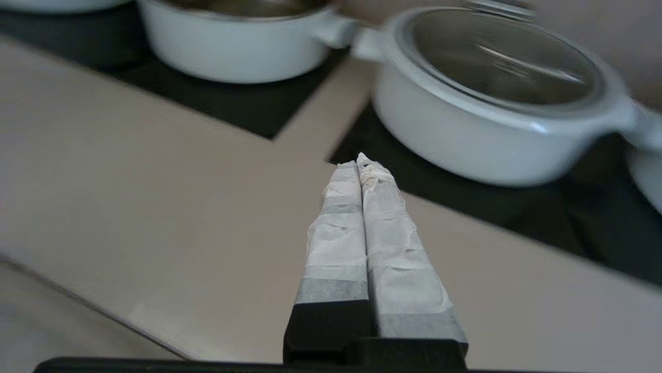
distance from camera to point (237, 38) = 46.3 cm
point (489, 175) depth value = 42.1 cm
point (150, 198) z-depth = 37.6 cm
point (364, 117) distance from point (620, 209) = 36.0 cm
